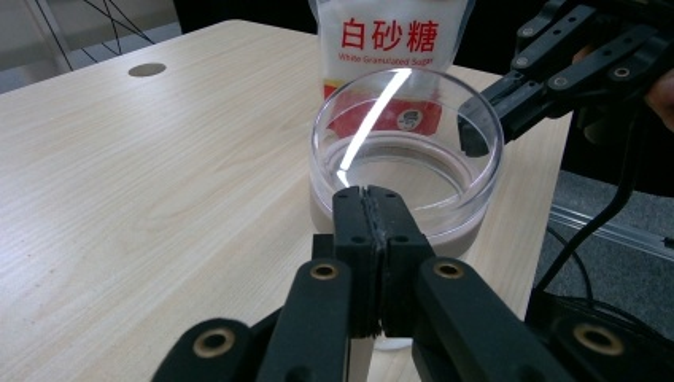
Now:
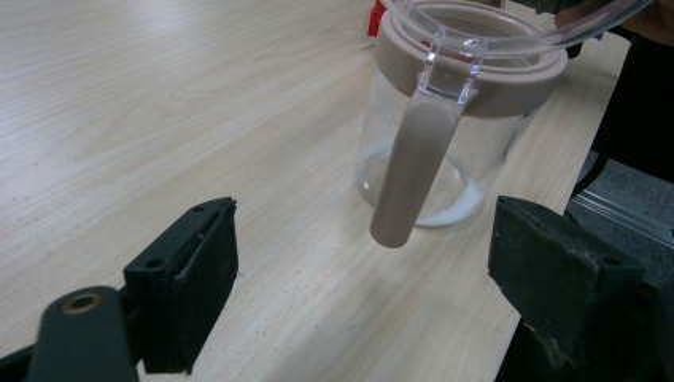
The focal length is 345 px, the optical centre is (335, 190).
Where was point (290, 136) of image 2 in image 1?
[251, 257]
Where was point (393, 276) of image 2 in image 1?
out of view
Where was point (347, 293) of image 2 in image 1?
out of view
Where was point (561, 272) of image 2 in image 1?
on the gripper
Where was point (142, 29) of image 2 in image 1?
[106, 151]
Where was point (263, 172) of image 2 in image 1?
[224, 306]
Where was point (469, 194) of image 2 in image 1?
hidden
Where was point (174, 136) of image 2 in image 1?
[135, 275]
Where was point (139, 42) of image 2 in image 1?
[102, 166]
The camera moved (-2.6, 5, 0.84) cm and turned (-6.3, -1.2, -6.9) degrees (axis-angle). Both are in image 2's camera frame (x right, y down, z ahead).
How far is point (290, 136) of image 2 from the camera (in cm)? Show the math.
Same point in image 1: (251, 257)
Lens distortion: small
With the camera's turn undone = (251, 257) rotated by (6.3, 1.2, 6.9) degrees = (255, 208)
Shift in y = 208 − 136 = 72 px
Pixels from centre = 208 − 190 = 18 px
Depth = (focal length × move down − pixels from centre × move ahead) / shift = (345 × 5 − 18 × 0.84) / 72 = (1725 − 15.12) / 72 = 1709.88 / 72 = 23.7 cm
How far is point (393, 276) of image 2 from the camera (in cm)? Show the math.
Same point in image 1: out of view, so can't triangulate
Depth ≈ 17.0 cm
